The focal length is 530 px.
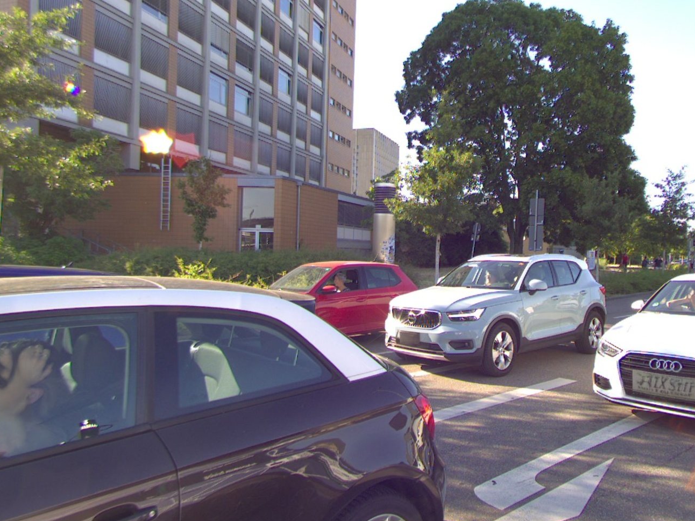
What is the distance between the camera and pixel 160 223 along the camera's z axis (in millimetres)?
29295

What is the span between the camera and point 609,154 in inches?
1275

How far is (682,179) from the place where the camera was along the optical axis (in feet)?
101

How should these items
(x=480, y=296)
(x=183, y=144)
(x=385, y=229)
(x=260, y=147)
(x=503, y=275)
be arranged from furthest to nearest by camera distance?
(x=260, y=147) > (x=183, y=144) > (x=385, y=229) > (x=503, y=275) > (x=480, y=296)

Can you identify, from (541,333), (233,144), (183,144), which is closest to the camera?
(541,333)

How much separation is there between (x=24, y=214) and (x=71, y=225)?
534 centimetres

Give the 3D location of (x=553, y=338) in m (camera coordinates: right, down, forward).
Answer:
(3.11, 1.13, 7.84)

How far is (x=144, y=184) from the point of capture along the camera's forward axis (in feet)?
97.6

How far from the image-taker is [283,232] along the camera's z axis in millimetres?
27785

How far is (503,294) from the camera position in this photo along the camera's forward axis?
23.5 ft

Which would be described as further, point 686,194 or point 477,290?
point 686,194

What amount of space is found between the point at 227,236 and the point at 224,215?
42.4 inches

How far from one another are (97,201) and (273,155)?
25158 millimetres

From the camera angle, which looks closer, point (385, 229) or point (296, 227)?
point (385, 229)

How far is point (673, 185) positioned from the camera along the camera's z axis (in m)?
31.2

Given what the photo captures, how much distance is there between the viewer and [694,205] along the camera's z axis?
1198 inches

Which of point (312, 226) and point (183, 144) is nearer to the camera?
point (312, 226)

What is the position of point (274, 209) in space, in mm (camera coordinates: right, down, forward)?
(-3697, -2498, 27583)

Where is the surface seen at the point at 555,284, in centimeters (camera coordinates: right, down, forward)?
(322, 35, 800)

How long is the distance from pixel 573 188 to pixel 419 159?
71.4 feet

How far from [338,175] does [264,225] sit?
108 ft

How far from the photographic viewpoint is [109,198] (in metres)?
26.5

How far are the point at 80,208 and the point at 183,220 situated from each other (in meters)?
5.05
